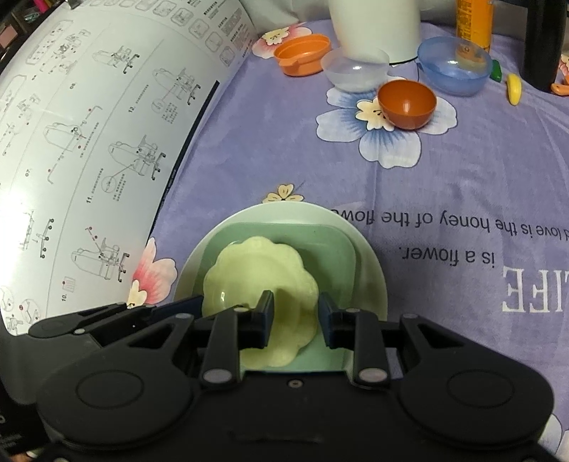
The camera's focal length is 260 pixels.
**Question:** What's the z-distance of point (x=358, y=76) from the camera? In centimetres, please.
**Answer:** 27.9

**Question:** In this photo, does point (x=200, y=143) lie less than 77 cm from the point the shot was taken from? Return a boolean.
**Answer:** True

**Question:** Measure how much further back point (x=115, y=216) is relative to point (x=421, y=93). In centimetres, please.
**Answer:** 5.6

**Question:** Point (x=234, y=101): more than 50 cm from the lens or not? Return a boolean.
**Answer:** False

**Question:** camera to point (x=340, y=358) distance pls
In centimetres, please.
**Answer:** 16.1

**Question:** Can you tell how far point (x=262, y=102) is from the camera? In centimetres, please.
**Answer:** 35.0

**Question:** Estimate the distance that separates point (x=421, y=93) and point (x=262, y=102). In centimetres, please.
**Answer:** 22.1

